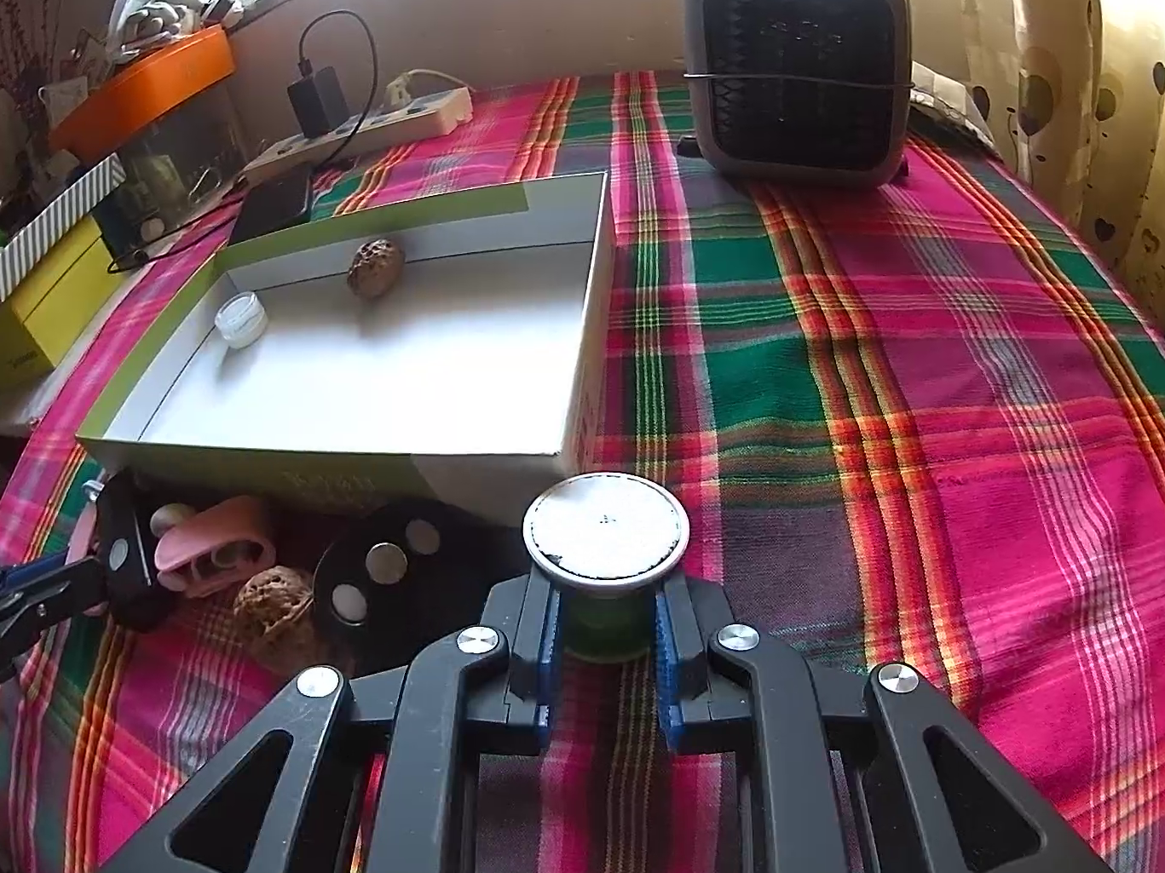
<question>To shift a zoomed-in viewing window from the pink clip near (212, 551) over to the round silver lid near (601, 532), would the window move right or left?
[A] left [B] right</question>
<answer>B</answer>
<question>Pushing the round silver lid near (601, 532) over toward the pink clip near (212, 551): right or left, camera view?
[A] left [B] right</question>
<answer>A</answer>
